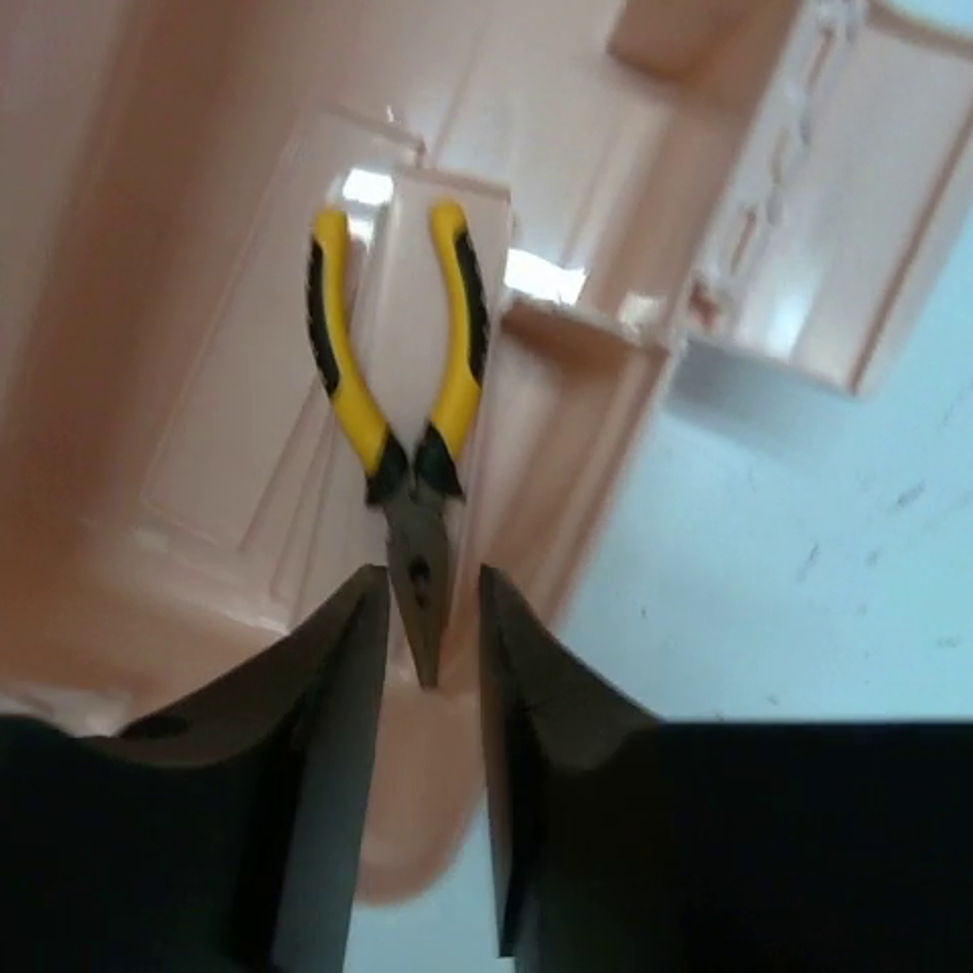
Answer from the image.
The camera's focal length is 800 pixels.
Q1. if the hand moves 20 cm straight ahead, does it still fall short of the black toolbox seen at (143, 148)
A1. Not in the image.

